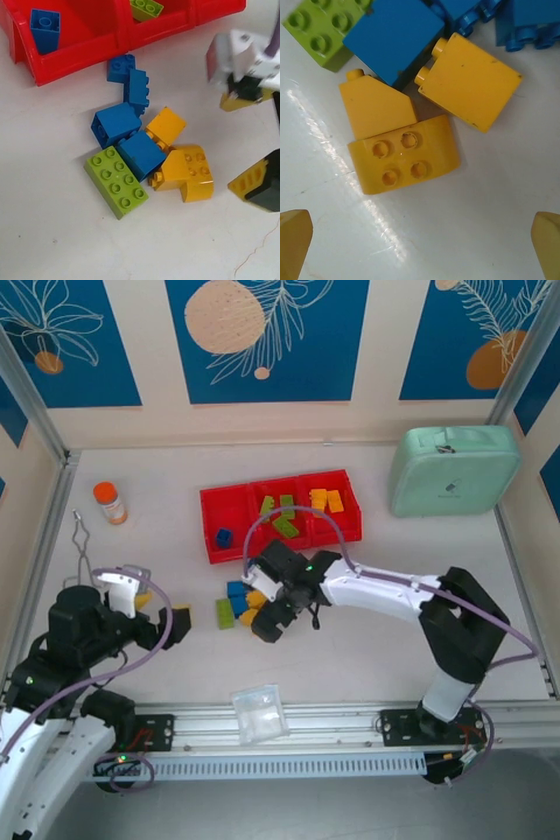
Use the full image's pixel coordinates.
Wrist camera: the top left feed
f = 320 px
Q1. What is the distance between the camera and the single blue brick @ column 45, row 30?
A1. around 34.3 centimetres

Q2. Distance, please: fingertips to the red tray @ column 73, row 58.
A2. around 27.5 centimetres

Q3. Which way is the single blue brick @ column 45, row 30 from the fingertips, left or right, and how far?
A3. left by 11.3 centimetres

